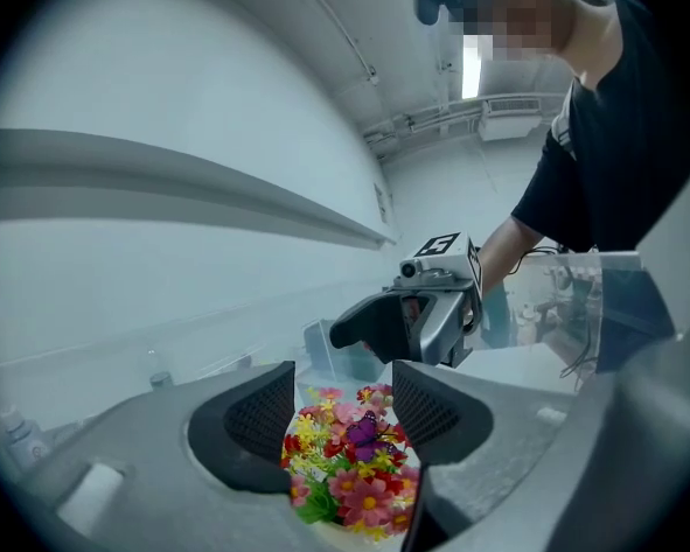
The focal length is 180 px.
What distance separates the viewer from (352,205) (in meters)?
1.395

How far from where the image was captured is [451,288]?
0.529ft

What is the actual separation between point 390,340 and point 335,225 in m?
1.300

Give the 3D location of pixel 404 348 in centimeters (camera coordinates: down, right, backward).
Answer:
(9.1, 7.5, -20.6)

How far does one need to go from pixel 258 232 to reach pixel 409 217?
2693mm

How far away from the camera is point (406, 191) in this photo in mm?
2824

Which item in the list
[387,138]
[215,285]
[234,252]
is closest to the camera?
[215,285]

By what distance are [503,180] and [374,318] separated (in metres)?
3.463

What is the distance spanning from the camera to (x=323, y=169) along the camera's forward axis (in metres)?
1.071

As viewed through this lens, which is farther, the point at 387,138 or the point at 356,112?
the point at 387,138

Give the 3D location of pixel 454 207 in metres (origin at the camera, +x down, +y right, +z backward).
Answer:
(-1.121, 1.766, -2.461)

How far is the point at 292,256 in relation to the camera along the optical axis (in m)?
0.933

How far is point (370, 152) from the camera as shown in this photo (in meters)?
2.419

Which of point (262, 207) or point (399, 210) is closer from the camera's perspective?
point (262, 207)

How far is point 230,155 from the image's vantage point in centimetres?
49.0

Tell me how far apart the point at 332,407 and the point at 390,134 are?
318.9 cm

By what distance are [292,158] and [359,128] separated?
2.016 meters

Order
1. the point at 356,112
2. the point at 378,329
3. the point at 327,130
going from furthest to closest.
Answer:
the point at 356,112
the point at 327,130
the point at 378,329

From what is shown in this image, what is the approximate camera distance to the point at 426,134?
2356 mm

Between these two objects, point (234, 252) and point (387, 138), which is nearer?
point (234, 252)

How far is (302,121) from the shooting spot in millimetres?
914

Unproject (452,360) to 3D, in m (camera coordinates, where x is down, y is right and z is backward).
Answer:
(0.095, 0.120, -0.168)

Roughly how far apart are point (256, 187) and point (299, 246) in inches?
16.24
